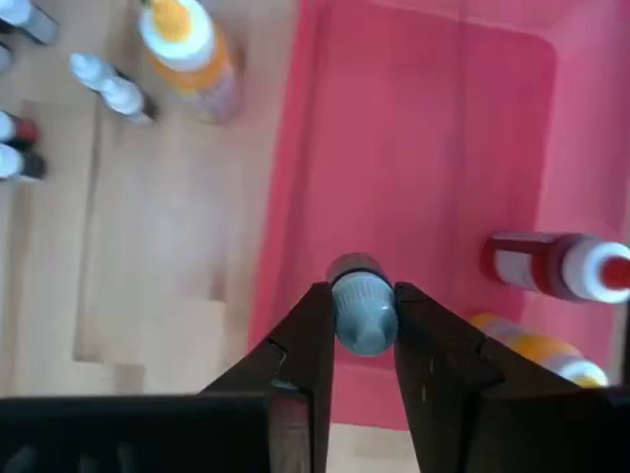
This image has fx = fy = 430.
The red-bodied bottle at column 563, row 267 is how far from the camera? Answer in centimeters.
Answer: 19.5
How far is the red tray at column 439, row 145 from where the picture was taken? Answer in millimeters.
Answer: 277
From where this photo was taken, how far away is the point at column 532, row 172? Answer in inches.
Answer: 11.0
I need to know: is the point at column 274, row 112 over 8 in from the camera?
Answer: yes
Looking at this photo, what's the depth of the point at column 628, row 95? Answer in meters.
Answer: 0.283
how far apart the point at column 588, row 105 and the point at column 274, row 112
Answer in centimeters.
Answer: 21.2
